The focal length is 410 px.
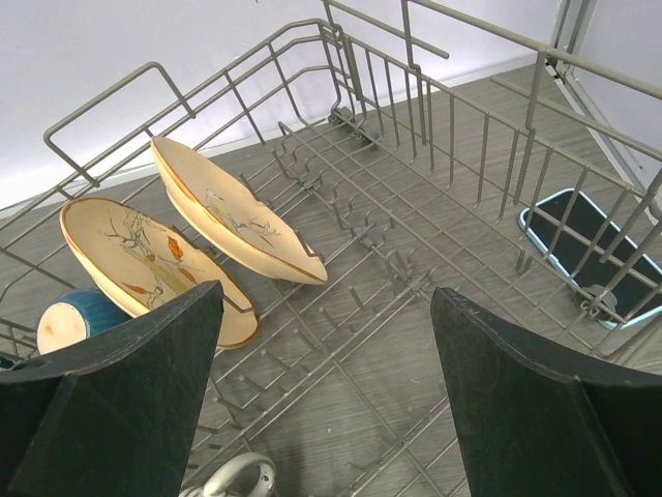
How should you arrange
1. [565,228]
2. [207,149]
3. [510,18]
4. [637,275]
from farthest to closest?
1. [207,149]
2. [510,18]
3. [565,228]
4. [637,275]

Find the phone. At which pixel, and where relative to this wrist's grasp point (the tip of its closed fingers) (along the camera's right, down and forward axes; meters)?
(589,222), offset (0.276, -0.045, 0.277)

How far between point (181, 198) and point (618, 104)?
52.0 cm

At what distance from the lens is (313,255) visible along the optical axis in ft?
1.320

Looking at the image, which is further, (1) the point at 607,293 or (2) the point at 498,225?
(2) the point at 498,225

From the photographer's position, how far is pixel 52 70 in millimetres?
509

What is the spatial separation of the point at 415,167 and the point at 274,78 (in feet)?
0.760

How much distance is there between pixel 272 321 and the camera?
45.7 cm

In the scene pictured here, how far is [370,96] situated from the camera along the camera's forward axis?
58.8 centimetres

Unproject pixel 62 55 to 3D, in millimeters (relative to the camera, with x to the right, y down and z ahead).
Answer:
(-333, -237, 495)

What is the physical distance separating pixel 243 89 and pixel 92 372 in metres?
0.558

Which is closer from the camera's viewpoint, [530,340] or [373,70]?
[530,340]

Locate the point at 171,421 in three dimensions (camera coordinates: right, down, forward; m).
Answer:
(-0.042, 0.045, 0.105)

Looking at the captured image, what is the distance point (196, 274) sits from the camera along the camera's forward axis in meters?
0.427

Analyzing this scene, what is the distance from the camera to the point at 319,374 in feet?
1.370

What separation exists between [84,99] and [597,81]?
0.682 m

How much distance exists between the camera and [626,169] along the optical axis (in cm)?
45.5

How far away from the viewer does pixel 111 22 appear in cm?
47.1
